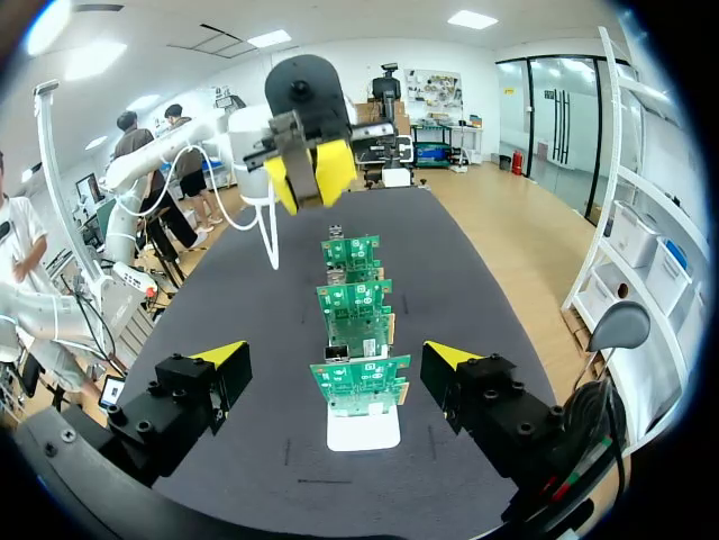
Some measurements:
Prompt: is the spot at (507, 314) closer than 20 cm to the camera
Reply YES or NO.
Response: NO

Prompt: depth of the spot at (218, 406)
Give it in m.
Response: 0.066 m

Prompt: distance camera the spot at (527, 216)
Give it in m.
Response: 1.953 m

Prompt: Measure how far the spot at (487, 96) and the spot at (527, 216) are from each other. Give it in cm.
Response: 264.3 cm

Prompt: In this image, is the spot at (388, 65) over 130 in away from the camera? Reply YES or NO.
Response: NO

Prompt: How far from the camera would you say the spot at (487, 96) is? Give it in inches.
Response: 111.4 in

